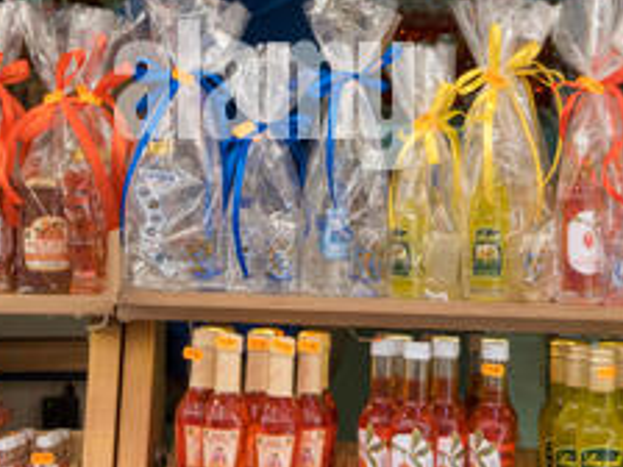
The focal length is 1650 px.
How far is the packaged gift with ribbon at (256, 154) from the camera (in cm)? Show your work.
Edge pixels: (259, 46), (267, 292)
Actual size ~ 34.5 cm
Size in pixels = sqrt((267 - 259)**2 + (292 - 46)**2) = 246 px
Depth = focal length * actual size / size in pixels = 1650 * 34.5 / 246 = 231.4 cm
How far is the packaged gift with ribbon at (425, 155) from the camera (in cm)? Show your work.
Edge pixels: (425, 44), (425, 296)
Actual size ~ 34.9 cm
Size in pixels = 296 - 44 = 252 px
Depth = focal length * actual size / size in pixels = 1650 * 34.9 / 252 = 228.5 cm
